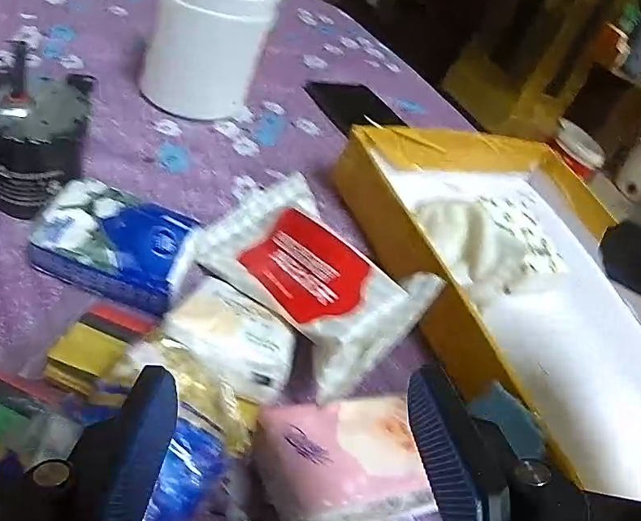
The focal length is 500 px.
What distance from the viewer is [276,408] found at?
0.616ft

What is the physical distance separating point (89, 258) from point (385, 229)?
0.165 m

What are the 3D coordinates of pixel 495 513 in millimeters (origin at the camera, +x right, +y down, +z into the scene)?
(29, 41, 71)

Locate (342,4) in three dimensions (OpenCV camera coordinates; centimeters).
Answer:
(16.8, -173.0, 309.2)

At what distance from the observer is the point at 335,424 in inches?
7.39

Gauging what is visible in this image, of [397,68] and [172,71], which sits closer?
[172,71]

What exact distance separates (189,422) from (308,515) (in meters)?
0.058

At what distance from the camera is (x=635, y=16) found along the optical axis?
186.4 cm

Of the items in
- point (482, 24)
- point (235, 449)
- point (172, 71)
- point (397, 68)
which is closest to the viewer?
point (235, 449)

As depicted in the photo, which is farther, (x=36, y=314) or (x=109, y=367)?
(x=36, y=314)

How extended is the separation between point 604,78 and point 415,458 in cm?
271.5

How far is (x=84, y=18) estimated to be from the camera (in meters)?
0.396

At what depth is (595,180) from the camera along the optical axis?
113.45 inches

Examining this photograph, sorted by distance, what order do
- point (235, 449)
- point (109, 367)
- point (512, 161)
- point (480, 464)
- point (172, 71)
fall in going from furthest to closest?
1. point (512, 161)
2. point (172, 71)
3. point (109, 367)
4. point (235, 449)
5. point (480, 464)

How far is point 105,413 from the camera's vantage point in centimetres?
13.0

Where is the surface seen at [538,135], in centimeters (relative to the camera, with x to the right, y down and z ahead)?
(106.7, -59.8, 223.0)

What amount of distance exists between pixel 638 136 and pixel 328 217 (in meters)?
3.461

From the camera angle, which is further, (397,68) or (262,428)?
(397,68)

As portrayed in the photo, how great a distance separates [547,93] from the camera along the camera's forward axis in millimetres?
2044

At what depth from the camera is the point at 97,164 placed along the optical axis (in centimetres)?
27.0

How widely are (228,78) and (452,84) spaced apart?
2154 mm

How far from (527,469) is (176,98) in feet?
1.064

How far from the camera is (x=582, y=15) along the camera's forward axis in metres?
1.732
